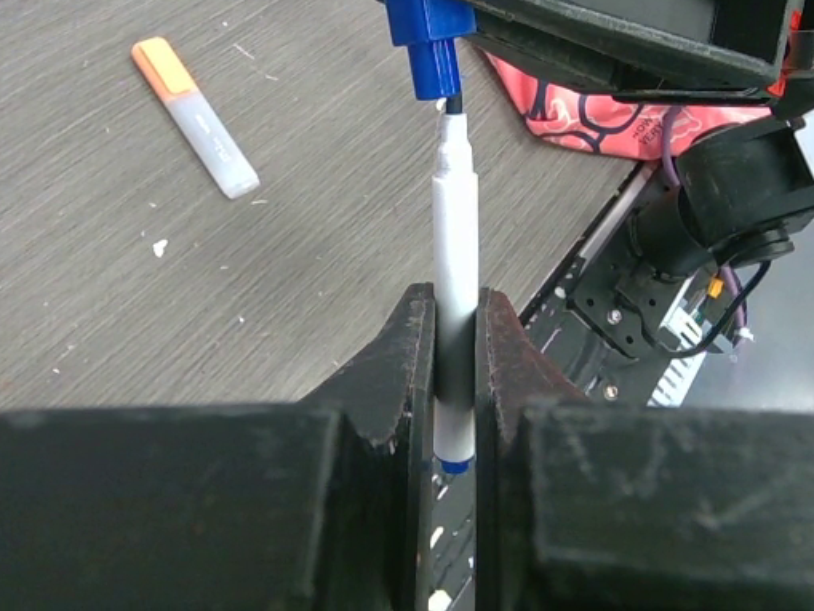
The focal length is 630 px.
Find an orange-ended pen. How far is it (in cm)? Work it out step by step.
Location: (165, 72)
Edges: (144, 42), (246, 193)
Span in the image = √((246 - 144)² + (193 - 42)²) = 182 px
Real span ≈ 11.5 cm
Depth = focal length · real span / span in the image = 630 · 11.5 / 182 = 39.8 cm
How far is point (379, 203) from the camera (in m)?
0.430
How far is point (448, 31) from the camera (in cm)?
11.2
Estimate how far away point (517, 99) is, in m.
0.500
